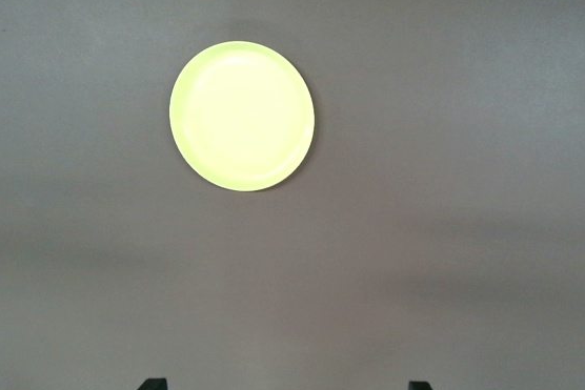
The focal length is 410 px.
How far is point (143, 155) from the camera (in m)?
0.554
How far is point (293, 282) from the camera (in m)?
0.612
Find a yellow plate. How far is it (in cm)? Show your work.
Pixel: (240, 104)
Endpoints: (188, 62), (294, 169)
Span in the image = √((294 − 188)² + (169 − 62)²) = 151 px
Physical span ≈ 18.7 cm
Distance from the camera = focal length × physical span / span in the image = 410 × 18.7 / 151 = 50.8 cm
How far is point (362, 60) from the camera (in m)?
0.519
